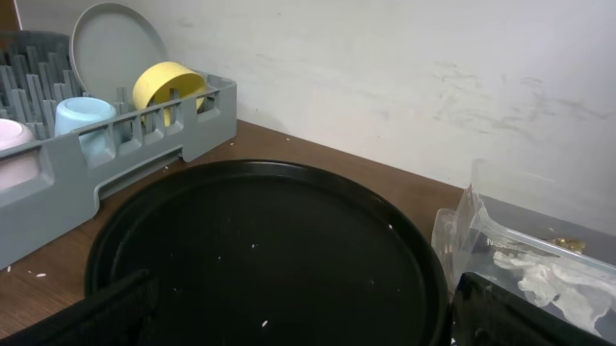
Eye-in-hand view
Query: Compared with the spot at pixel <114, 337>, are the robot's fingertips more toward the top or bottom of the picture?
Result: top
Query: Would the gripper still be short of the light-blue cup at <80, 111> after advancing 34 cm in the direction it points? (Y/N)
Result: N
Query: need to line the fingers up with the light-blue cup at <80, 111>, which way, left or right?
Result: left
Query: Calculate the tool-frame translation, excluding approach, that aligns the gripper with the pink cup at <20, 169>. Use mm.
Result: left: 258 mm, down: 43 mm
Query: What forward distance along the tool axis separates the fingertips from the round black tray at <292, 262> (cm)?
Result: approximately 19.6 cm
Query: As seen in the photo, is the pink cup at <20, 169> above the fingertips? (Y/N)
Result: Y
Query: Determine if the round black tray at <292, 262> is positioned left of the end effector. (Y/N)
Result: Y
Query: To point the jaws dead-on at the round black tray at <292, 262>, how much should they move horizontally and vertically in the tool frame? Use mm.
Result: left: 16 mm, down: 159 mm
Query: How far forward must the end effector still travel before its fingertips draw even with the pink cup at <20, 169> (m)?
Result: approximately 0.181 m
